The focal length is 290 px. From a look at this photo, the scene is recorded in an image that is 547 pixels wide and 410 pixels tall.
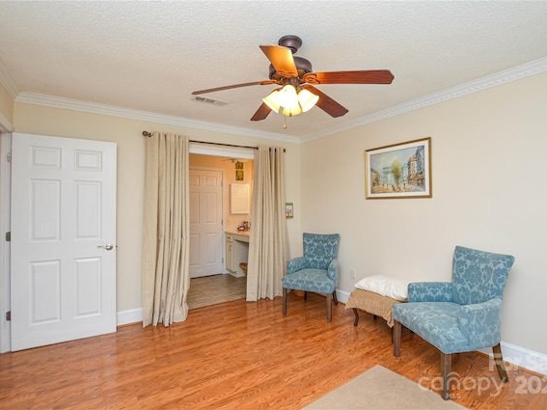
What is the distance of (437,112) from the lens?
3.00 metres

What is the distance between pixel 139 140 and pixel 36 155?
1.01 m

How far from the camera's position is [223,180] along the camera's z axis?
603 centimetres

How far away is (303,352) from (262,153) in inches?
107

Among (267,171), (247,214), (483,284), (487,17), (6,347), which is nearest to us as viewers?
(487,17)

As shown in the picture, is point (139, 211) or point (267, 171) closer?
point (139, 211)

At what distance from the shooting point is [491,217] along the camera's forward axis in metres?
2.60

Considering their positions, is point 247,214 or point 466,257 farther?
point 247,214

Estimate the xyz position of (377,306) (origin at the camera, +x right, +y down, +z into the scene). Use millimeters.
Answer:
(1078, 1045, 3009)

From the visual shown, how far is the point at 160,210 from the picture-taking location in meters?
3.56

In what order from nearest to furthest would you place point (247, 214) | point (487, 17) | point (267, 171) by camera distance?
point (487, 17), point (267, 171), point (247, 214)

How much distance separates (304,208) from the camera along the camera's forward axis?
190 inches

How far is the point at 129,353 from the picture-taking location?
2.80 metres

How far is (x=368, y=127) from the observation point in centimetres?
375

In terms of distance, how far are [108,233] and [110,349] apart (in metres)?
1.18

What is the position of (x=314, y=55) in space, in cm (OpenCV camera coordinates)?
(31, -113, 221)

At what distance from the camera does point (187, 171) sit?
3.74 m

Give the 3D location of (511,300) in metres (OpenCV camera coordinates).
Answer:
(2.06, 0.83, 2.50)

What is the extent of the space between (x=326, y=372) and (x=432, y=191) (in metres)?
2.06

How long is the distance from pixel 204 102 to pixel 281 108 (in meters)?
1.34

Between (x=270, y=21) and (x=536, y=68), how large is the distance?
2.19m

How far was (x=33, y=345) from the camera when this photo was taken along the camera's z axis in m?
2.94

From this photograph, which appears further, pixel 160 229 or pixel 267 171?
pixel 267 171
